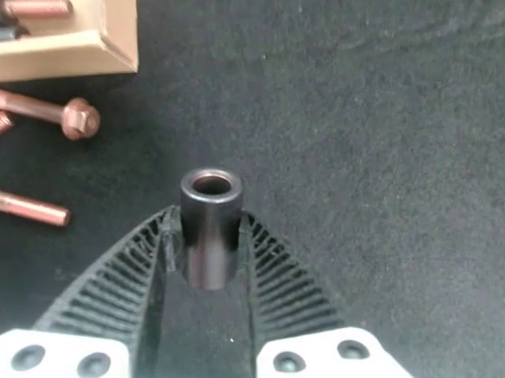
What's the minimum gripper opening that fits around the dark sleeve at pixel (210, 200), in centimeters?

1.7 centimeters

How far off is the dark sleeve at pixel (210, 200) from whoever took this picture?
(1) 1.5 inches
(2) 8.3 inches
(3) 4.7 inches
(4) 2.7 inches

(3)

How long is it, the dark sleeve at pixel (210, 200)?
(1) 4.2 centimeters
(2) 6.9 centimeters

(1)

